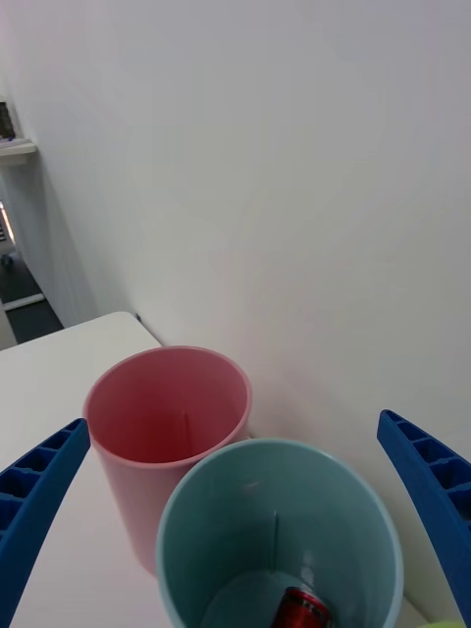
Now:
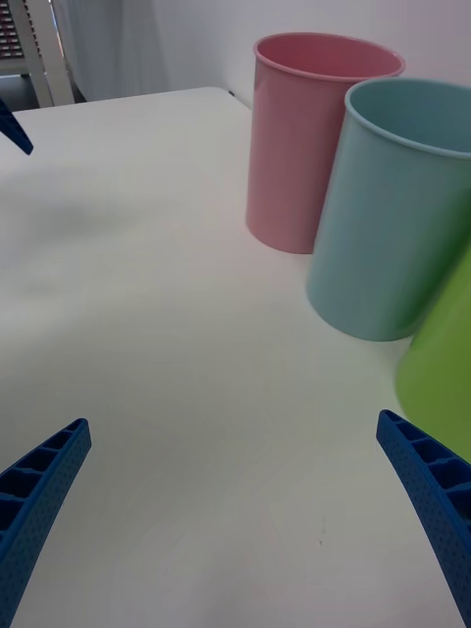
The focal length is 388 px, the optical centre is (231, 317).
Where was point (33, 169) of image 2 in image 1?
out of view
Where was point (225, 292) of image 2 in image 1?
out of view
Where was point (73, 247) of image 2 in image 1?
out of view
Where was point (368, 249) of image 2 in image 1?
out of view
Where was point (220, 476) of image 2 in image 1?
out of view
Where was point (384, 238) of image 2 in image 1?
out of view
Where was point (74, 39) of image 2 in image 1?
out of view
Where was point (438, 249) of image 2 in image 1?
out of view
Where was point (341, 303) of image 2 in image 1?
out of view
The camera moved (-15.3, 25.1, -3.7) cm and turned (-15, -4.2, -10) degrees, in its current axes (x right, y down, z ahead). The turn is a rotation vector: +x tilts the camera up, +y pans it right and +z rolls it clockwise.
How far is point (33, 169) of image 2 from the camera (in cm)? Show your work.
Same point in image 1: out of view, so can't triangulate
Estimated depth ≈ 65.9 cm
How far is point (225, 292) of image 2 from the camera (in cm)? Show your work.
Same point in image 1: out of view, so can't triangulate
Estimated depth ≈ 48.6 cm
